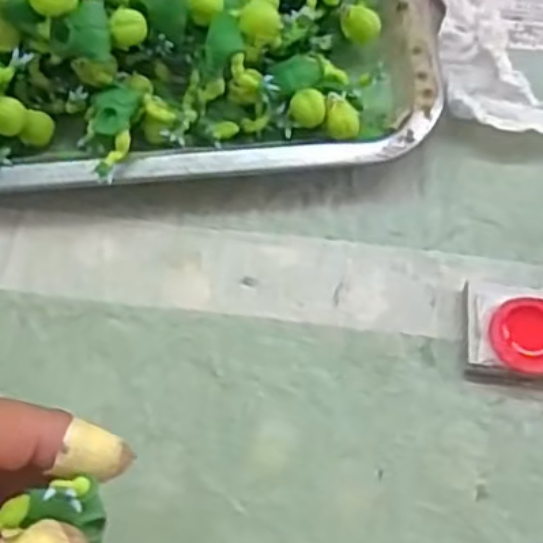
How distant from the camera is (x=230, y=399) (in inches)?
13.60

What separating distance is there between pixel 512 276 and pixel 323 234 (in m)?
0.084

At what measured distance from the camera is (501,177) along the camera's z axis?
38.5 cm

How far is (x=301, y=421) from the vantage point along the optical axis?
0.343 metres

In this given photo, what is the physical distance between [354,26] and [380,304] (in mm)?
127

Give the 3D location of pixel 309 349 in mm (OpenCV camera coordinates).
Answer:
(16, 33, 352)

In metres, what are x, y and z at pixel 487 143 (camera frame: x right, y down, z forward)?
(0.099, -0.059, 0.389)

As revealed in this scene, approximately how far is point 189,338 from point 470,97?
6.58 inches

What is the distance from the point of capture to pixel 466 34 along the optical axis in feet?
1.314

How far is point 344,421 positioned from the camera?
0.344 meters

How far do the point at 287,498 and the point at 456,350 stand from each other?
9.5 centimetres

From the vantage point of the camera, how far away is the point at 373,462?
0.339 meters

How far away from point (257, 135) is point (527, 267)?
132 mm

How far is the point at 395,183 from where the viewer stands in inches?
14.97

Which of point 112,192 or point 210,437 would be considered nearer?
point 210,437

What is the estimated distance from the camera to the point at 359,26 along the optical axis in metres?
0.379

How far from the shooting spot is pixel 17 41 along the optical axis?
0.350m

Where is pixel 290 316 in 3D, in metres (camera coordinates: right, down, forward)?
(0.008, 0.019, 0.357)

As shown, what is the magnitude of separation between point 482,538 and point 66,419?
0.180 metres
